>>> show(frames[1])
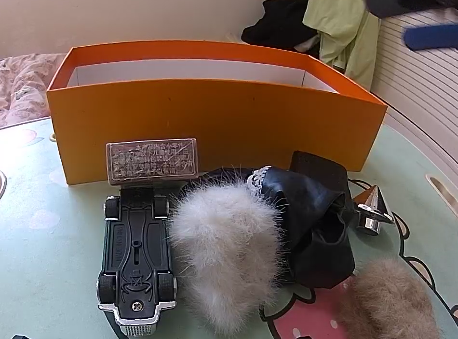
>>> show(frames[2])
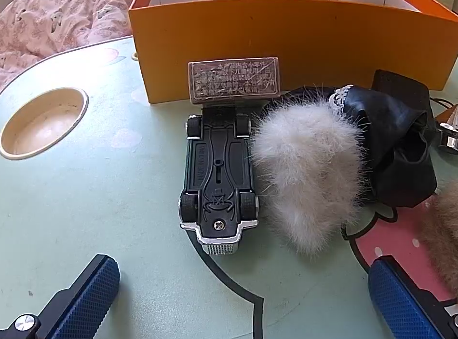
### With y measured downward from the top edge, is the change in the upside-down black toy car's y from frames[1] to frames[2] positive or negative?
negative

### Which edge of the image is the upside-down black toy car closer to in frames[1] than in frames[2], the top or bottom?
bottom

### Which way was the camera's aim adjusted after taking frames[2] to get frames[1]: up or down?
up

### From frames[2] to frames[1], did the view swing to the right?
yes

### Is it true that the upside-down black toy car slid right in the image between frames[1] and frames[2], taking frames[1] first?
yes

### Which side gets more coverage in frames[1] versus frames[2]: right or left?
right

